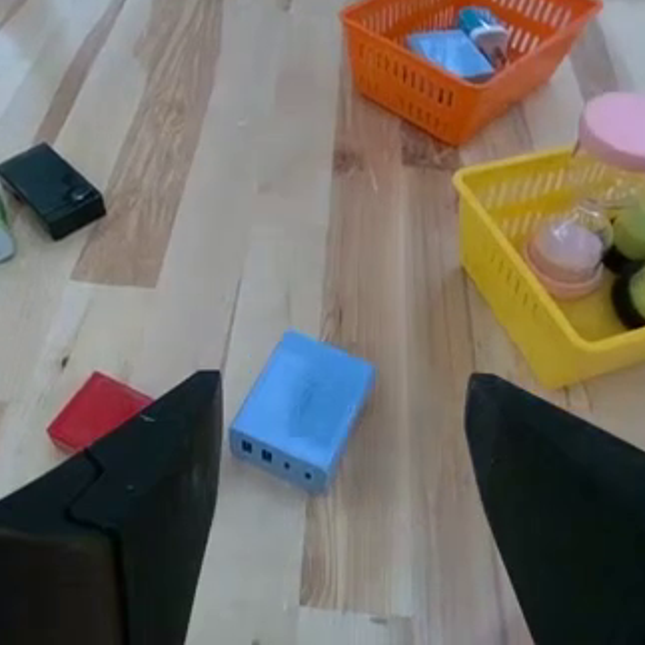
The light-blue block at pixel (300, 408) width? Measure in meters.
0.045 meters

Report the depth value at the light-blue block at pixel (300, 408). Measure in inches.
10.6 inches

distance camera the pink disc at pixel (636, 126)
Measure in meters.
0.275 meters

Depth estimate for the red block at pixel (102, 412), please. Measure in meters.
0.276 meters

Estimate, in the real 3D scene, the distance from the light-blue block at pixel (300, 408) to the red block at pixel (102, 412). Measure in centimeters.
8.4 centimeters

